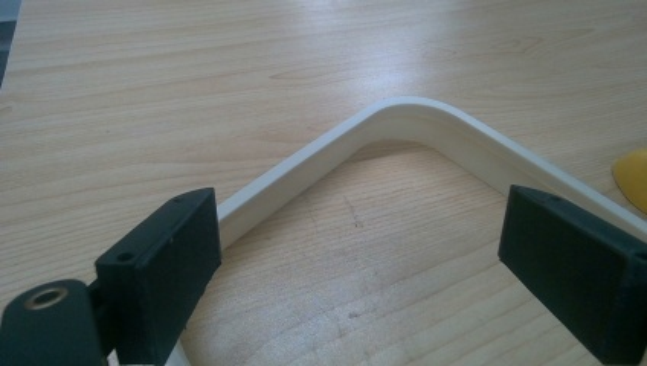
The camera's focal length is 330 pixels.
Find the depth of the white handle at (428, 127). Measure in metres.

0.19

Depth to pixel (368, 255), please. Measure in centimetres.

16

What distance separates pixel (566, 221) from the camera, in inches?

3

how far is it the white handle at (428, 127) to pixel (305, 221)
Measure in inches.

4

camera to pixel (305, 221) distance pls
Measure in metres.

0.17

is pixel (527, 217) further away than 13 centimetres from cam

nope

